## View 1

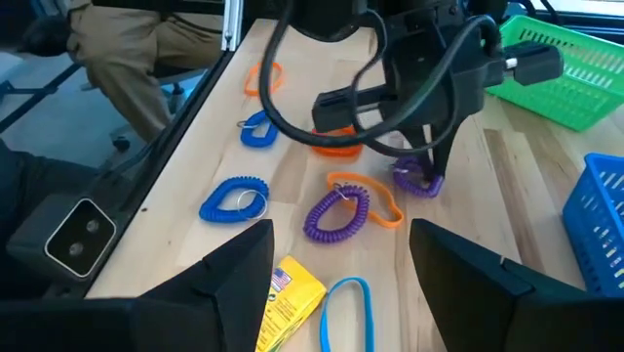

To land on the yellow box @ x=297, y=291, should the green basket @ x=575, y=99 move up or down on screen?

Down.

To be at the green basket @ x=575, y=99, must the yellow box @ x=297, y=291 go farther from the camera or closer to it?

Farther.

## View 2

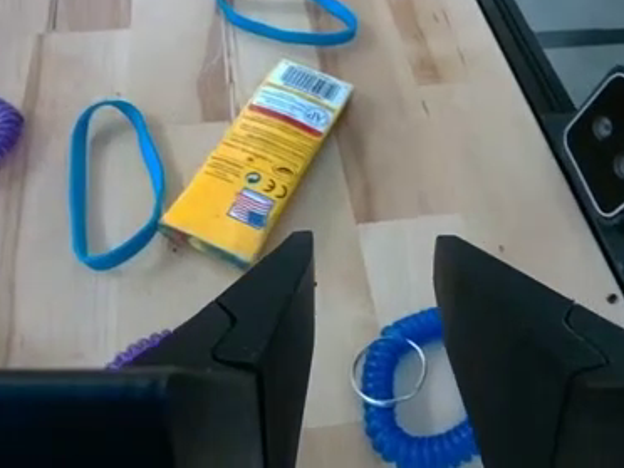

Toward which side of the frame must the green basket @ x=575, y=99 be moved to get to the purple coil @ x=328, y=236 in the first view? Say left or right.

Left.

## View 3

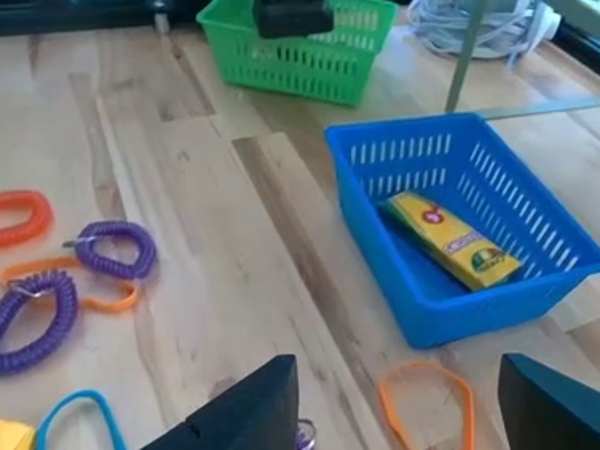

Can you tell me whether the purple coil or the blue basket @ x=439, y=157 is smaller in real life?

The purple coil.

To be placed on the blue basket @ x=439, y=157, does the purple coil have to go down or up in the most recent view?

Up.

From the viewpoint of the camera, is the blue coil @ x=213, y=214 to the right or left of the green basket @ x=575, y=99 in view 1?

Left.

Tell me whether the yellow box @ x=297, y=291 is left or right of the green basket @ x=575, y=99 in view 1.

Left.

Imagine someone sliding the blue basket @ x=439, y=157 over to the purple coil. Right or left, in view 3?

Left.

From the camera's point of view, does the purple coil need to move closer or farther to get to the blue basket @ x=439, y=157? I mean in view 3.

Farther.

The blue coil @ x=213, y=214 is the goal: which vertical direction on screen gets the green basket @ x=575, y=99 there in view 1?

Down.

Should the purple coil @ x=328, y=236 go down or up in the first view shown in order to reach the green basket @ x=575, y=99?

Up.

